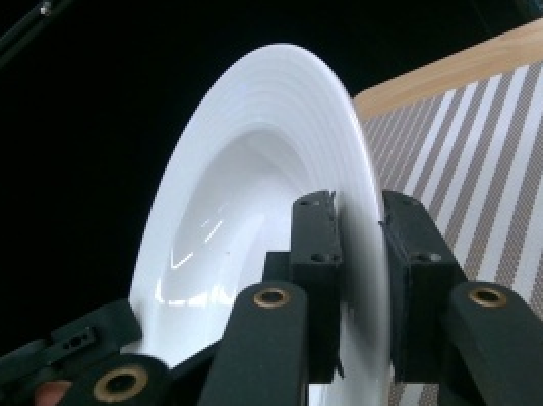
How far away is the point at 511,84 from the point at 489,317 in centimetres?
32.7

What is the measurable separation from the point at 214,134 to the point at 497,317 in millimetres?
169

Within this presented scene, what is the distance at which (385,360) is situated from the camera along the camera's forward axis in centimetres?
7.7

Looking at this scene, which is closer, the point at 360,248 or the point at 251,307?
the point at 251,307

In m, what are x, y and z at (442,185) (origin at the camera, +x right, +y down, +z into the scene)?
(0.127, -0.013, 0.318)

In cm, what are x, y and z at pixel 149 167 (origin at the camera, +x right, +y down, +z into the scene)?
(-28.0, -8.3, 106.1)

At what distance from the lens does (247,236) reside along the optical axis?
211 mm

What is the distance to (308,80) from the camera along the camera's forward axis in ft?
0.434

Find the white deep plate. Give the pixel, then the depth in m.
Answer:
(245, 204), 0.211 m

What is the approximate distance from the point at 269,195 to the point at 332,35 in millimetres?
1096

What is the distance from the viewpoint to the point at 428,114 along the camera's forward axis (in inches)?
15.48

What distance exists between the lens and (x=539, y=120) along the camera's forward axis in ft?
0.924

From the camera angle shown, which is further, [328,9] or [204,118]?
[328,9]

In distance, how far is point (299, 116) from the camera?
0.477 feet

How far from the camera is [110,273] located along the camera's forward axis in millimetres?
1067

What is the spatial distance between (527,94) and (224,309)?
26.5cm

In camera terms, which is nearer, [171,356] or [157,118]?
[171,356]

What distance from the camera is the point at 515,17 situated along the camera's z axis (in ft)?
4.018
